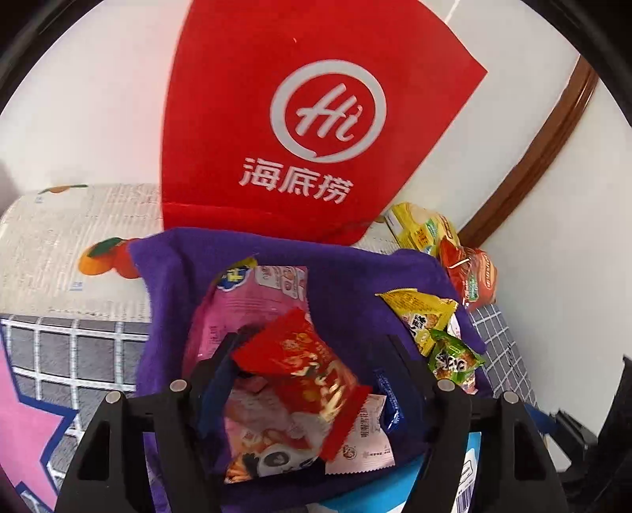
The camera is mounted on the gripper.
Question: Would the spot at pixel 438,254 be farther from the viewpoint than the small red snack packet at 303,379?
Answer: yes

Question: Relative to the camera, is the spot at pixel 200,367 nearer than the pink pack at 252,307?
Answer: yes

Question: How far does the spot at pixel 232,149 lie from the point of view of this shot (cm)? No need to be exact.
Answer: 15

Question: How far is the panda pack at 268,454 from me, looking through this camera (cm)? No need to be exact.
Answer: 11

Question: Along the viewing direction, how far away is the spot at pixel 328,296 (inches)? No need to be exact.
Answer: 10

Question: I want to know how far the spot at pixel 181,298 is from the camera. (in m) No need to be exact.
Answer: 0.15

